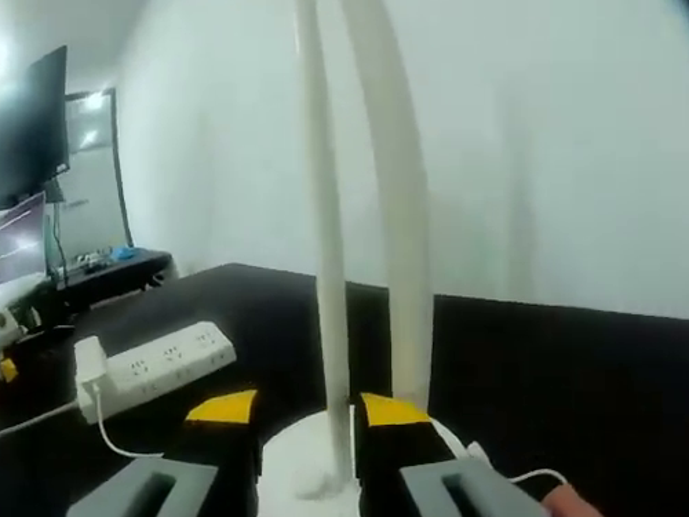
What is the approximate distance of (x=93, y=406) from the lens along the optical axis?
17.8 centimetres

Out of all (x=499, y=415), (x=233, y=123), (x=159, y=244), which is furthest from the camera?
(x=159, y=244)

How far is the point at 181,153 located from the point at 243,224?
0.491 meters

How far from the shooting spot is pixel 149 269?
1231mm

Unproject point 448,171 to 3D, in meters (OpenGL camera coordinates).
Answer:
(0.151, 0.123, -0.385)

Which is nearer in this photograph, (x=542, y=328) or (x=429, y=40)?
(x=542, y=328)

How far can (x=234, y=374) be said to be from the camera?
28.9 centimetres

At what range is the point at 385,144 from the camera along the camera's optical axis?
0.311 ft

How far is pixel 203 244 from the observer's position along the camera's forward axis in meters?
0.996

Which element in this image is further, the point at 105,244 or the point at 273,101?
the point at 105,244

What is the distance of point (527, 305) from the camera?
0.351 m

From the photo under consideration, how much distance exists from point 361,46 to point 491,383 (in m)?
0.267

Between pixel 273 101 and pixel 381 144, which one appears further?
pixel 273 101

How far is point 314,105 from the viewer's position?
0.092 m

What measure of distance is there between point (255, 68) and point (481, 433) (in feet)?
2.555

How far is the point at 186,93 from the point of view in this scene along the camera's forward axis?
32.39 inches

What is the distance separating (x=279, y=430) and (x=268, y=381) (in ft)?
0.251

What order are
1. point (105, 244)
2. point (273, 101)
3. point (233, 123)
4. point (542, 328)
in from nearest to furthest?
point (542, 328) → point (273, 101) → point (233, 123) → point (105, 244)

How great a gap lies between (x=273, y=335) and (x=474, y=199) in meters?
0.335

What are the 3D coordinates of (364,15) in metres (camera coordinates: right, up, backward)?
(0.011, 0.093, -0.083)

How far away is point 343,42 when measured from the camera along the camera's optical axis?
1.337 ft

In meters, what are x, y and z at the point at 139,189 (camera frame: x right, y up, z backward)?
(-1.295, 0.454, -1.488)

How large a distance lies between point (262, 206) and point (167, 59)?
37.80 inches
